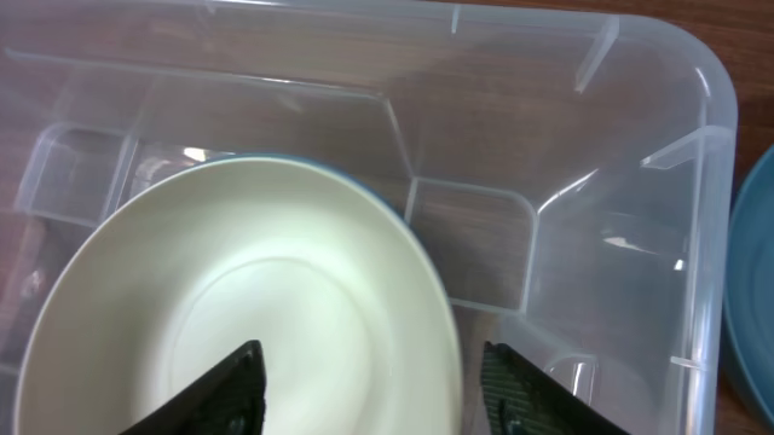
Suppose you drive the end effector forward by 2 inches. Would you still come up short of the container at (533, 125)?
yes

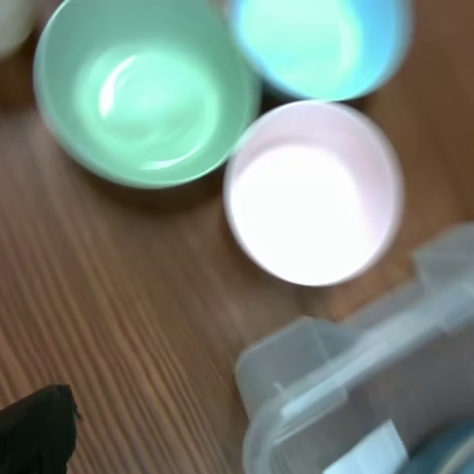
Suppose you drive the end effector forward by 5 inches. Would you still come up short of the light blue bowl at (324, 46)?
yes

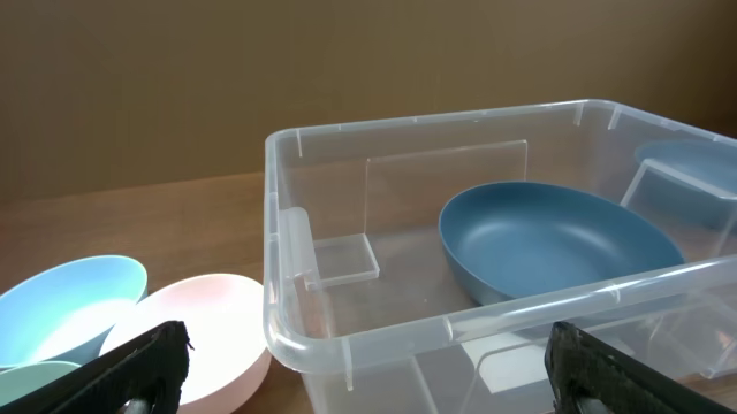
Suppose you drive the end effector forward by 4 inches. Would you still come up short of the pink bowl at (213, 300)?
yes

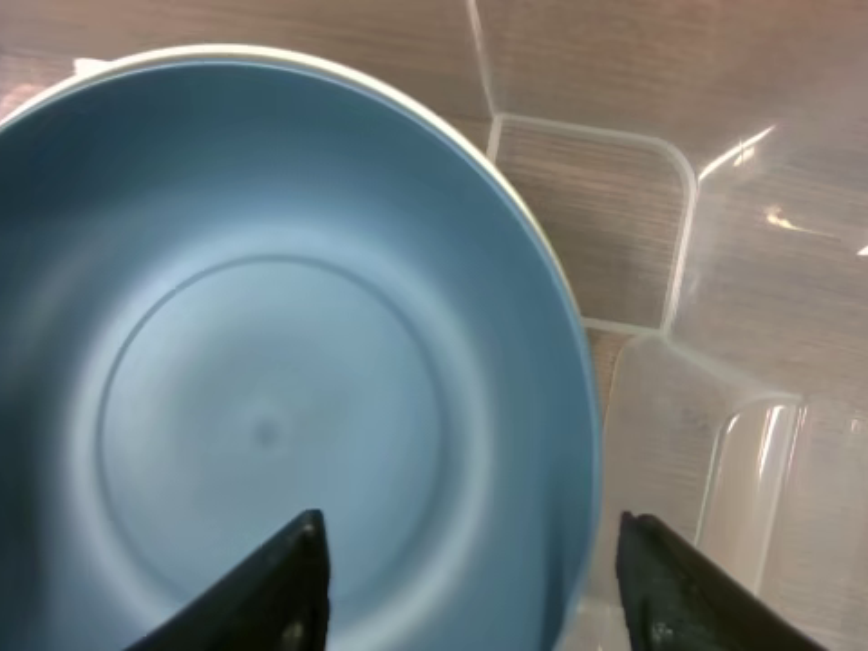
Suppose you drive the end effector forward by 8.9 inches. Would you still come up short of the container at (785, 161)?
no

